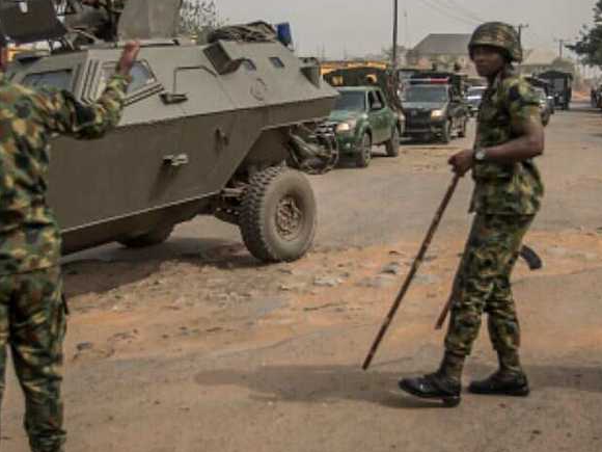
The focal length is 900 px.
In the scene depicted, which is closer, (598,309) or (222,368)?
(222,368)

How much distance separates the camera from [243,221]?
308 inches

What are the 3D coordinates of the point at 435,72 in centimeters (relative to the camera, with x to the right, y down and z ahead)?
(433, -497, 2902)

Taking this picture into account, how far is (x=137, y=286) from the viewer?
740 centimetres

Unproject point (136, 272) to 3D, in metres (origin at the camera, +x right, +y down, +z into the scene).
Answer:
(-1.46, 0.41, 7.94)

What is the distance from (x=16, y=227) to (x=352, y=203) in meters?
9.17

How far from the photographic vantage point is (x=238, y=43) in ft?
26.2

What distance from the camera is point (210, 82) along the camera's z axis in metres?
7.43

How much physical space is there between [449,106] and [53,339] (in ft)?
68.8

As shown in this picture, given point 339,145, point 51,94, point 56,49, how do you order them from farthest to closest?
point 339,145 → point 56,49 → point 51,94

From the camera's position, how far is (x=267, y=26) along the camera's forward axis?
29.7 feet

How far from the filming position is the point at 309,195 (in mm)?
8380

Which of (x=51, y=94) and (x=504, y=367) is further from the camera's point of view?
(x=504, y=367)

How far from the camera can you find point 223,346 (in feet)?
17.6

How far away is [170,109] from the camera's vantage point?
6865 mm

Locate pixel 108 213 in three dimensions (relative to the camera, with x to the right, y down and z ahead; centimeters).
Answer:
(-140, -9, 645)

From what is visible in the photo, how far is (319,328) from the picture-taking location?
18.6ft

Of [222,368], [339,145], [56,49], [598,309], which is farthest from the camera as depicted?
[339,145]

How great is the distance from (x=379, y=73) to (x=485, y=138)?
1916 cm

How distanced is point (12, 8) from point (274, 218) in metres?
2.93

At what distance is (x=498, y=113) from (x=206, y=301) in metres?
3.36

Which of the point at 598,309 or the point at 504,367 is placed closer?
the point at 504,367

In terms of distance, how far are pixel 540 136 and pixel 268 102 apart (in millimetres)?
4430
